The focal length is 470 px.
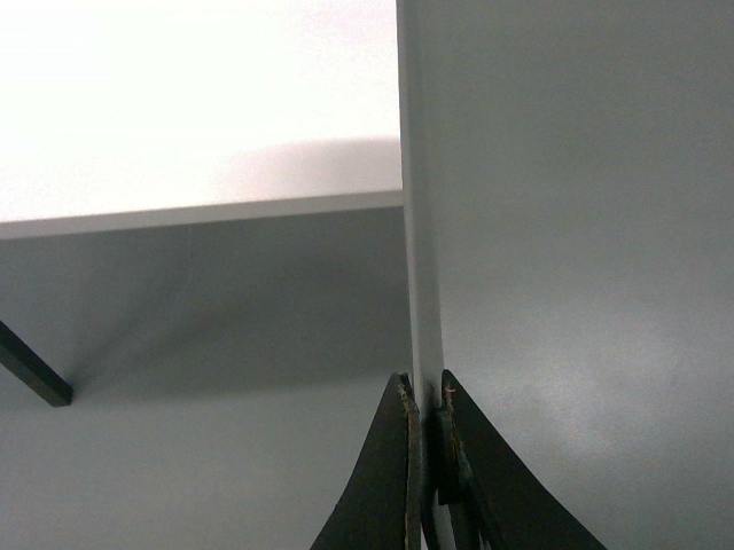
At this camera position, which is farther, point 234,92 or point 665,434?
point 234,92

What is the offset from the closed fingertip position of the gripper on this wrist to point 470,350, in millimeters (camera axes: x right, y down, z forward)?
(13, -7, 9)

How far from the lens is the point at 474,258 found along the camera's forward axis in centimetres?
11.8

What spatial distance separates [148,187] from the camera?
0.938 ft

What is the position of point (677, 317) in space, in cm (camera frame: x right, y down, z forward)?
(7.7, 0.8, 11.9)

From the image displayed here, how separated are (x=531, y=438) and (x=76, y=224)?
29.1 cm

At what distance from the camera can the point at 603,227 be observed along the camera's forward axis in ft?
0.393

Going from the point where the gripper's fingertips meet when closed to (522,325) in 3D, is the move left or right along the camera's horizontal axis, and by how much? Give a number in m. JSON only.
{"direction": "right", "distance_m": 0.026}

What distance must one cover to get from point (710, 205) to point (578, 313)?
63mm

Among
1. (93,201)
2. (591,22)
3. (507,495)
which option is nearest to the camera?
(507,495)

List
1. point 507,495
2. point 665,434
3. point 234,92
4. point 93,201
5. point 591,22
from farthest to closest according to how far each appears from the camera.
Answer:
point 234,92 → point 93,201 → point 591,22 → point 665,434 → point 507,495

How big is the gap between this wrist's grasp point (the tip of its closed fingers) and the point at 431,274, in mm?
40

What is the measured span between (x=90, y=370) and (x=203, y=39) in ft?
2.755

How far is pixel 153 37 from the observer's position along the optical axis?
1.164ft

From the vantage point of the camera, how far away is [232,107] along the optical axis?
322 mm

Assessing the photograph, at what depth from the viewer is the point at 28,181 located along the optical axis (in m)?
0.289

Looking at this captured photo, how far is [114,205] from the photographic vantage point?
0.279 meters

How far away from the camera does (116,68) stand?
33.8 cm

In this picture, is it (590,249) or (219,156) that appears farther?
(219,156)

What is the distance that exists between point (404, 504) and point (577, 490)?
0.179ft

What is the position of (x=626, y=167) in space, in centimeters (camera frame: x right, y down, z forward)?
(6.8, -3.2, 12.6)

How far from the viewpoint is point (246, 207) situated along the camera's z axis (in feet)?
0.928

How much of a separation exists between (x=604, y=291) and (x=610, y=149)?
42mm

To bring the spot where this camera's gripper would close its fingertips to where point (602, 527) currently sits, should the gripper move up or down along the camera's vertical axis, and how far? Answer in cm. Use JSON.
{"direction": "down", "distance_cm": 3.0}

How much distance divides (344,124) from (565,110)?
20.9 cm

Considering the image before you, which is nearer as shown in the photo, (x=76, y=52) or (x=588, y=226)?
(x=588, y=226)

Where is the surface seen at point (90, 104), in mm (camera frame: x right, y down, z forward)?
(-198, -125, 320)
